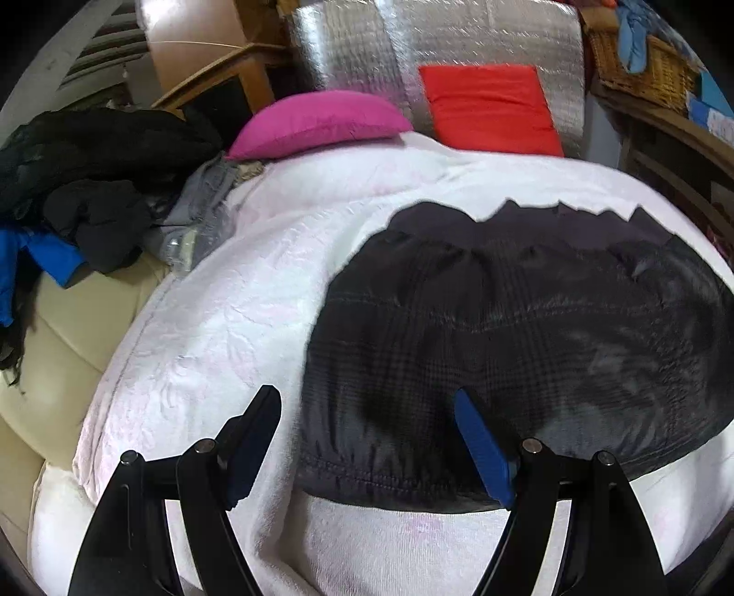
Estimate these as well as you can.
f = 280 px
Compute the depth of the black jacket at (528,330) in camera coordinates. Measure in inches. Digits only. 5.9
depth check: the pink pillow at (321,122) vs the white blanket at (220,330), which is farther pink pillow
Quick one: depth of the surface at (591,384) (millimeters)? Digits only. 112
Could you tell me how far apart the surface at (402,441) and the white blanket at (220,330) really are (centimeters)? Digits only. 27.7
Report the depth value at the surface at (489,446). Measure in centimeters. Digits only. 7.4
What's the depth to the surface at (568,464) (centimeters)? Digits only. 6.0
